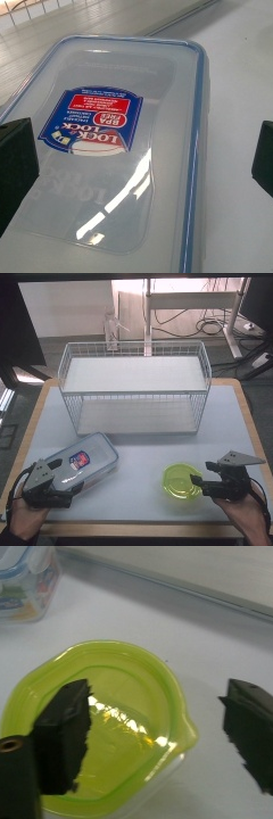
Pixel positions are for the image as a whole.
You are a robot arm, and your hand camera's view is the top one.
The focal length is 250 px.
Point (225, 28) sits 342 mm from the camera.
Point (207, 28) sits 344 mm from the camera.
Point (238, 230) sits 166 mm from the camera.
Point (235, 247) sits 159 mm from the camera.
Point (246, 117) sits 234 mm from the camera.
